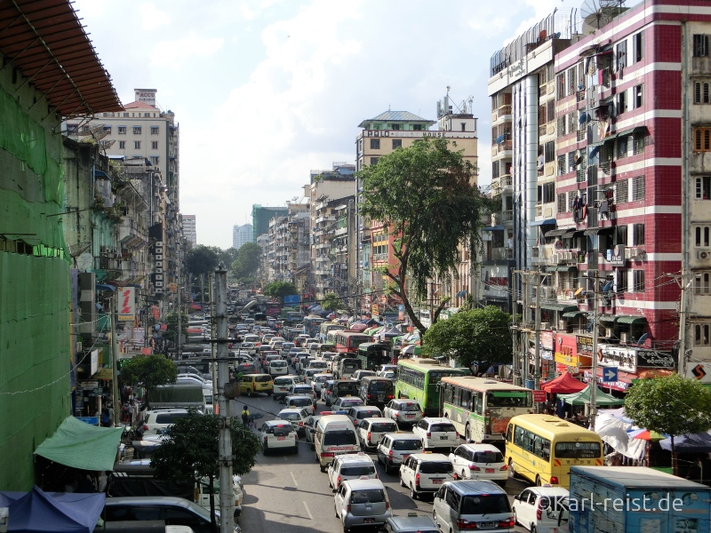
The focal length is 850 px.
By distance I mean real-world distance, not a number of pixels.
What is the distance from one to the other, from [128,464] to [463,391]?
1496 cm

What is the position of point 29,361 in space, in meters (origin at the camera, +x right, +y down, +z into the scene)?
(-7.61, 2.23, 19.88)

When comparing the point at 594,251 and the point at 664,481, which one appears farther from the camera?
the point at 594,251

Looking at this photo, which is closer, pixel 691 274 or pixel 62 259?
pixel 62 259

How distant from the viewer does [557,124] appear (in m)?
46.8

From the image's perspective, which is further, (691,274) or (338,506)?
(691,274)

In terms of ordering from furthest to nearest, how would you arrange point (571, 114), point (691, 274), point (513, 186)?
point (513, 186), point (571, 114), point (691, 274)

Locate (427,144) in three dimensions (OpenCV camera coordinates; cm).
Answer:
(491, -828, 5766)

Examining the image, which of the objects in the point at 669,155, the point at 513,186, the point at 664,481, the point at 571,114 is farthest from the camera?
the point at 513,186

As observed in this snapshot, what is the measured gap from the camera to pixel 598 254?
4100cm

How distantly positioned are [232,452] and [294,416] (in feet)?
52.0

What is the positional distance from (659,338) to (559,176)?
13.2m

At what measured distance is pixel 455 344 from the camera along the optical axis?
46719mm

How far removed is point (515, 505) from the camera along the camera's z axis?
21500 mm

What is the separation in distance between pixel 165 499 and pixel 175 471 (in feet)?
4.59

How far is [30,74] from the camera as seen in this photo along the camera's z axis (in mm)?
20359

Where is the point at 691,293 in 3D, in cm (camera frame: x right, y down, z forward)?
(1415, 114, 3578)

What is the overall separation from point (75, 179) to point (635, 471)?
28789mm

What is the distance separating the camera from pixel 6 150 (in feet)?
60.6

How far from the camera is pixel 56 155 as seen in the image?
2483 centimetres

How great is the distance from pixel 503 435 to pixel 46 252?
690 inches

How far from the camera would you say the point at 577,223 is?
43.4 metres

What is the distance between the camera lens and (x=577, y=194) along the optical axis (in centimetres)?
4397
